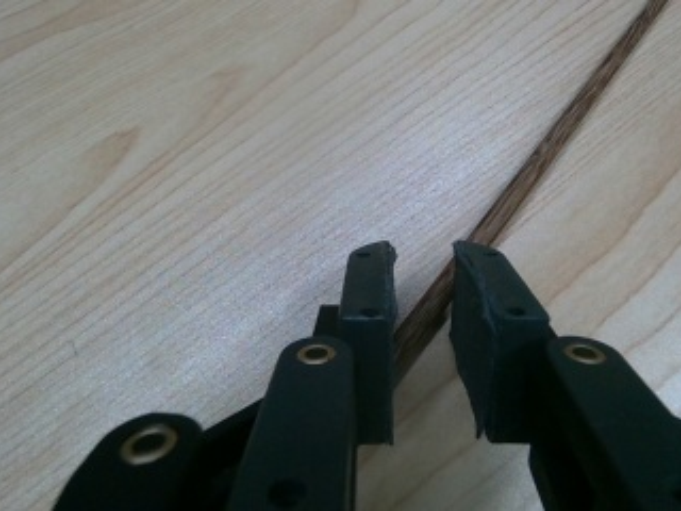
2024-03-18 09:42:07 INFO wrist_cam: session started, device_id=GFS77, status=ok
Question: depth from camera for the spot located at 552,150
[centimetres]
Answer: 12

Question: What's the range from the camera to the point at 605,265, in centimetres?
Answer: 11

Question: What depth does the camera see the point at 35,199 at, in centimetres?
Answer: 13

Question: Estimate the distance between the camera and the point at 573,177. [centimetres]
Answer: 12

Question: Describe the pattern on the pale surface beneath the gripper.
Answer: It has a light wood-grain pattern of fine, slightly wavy lines.

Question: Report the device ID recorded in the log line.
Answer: GFS77

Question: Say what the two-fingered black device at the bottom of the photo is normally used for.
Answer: Gripping and picking up objects

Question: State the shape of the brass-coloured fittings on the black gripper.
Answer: Round rings

